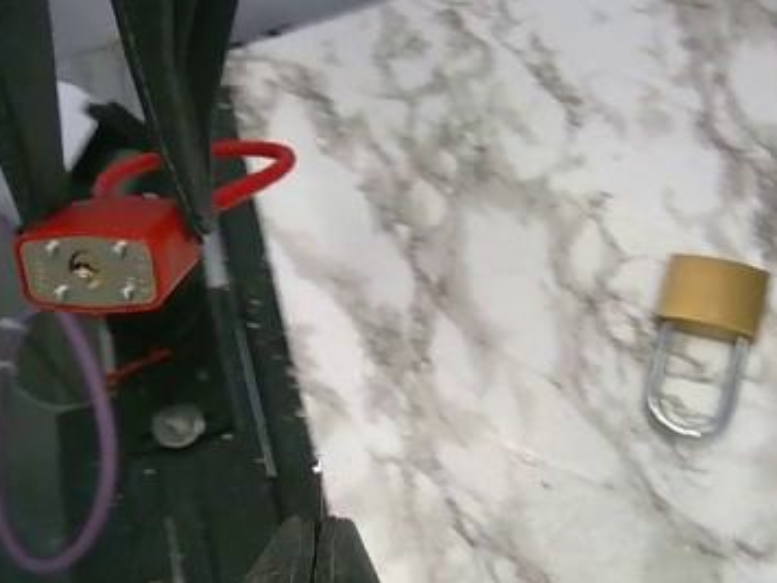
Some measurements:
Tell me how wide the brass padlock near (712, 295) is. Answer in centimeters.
approx. 5 cm
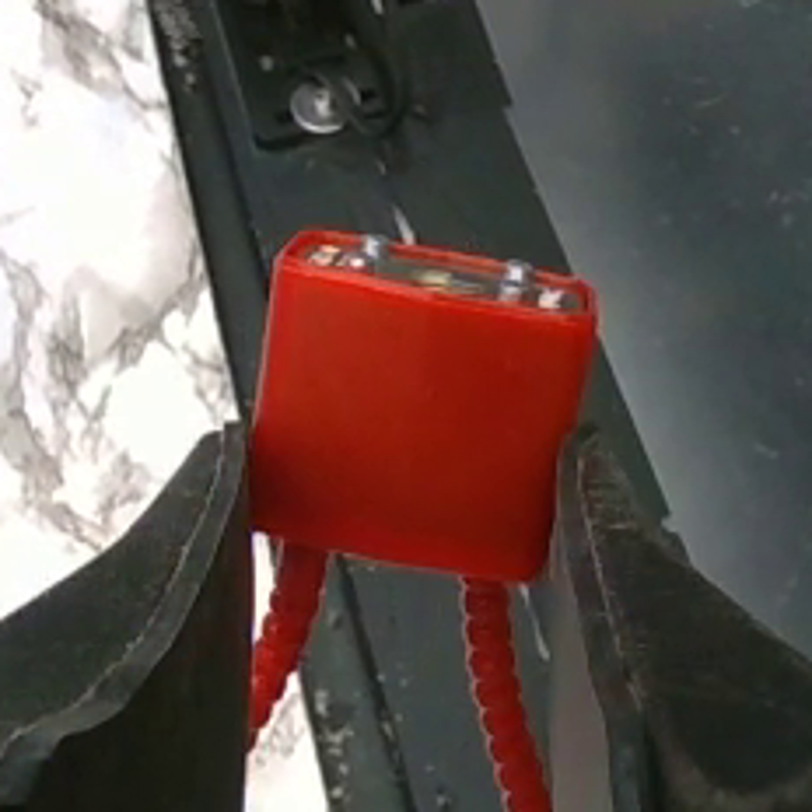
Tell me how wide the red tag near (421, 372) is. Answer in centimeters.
approx. 3 cm
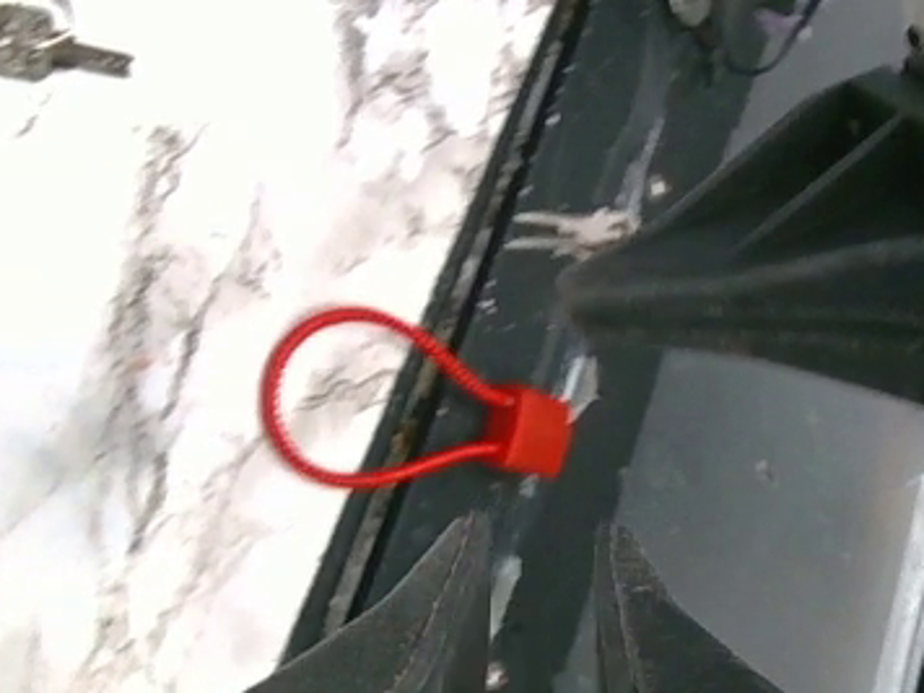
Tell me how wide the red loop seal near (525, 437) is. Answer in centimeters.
approx. 5 cm
